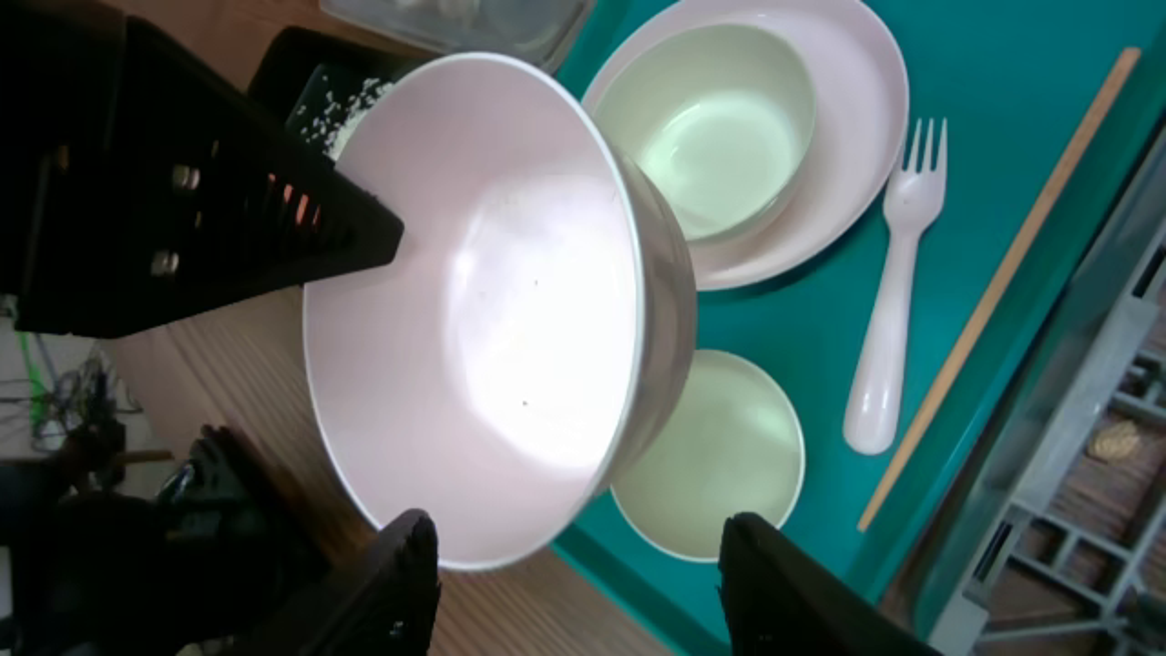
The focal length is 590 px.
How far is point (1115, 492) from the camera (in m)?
0.23
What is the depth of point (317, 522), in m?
0.42
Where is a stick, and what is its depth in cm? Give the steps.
Location: (1126, 61)
Edge pixels: (860, 528), (1133, 48)
Size in the image = sqrt((1133 - 860)**2 + (528 - 48)**2) = 552 px
Physical size ~ 24.0 cm
Distance from the camera = focal length * physical size / size in the image = 590 * 24.0 / 552 = 25.7 cm
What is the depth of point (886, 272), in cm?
27.5
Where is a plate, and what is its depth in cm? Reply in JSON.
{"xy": [840, 37], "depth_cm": 29.9}
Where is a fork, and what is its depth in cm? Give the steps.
Location: (917, 184)
Edge pixels: (862, 453), (929, 119)
Size in the image = sqrt((929 - 862)**2 + (453 - 119)**2) = 341 px
Physical size ~ 16.2 cm
Distance from the camera = focal length * physical size / size in the image = 590 * 16.2 / 341 = 28.0 cm
